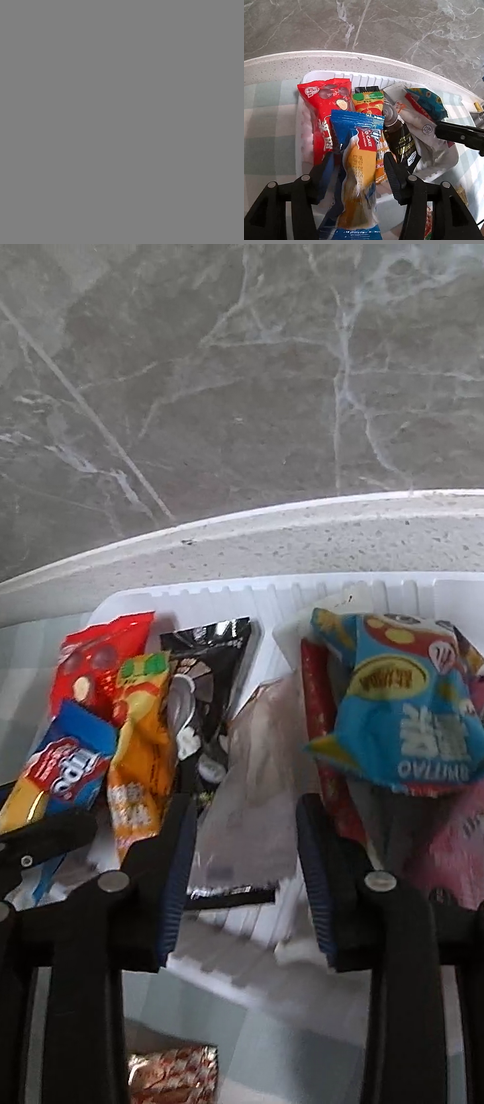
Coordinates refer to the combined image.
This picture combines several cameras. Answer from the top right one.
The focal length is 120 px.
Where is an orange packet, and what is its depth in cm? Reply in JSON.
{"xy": [367, 101], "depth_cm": 17.3}
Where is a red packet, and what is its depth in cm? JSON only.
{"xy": [323, 108], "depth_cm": 14.2}
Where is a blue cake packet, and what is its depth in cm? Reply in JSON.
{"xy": [358, 155], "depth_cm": 10.7}
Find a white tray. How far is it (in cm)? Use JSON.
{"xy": [300, 136], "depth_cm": 13.8}
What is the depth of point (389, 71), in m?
0.25
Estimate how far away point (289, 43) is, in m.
0.15
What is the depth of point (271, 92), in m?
0.18
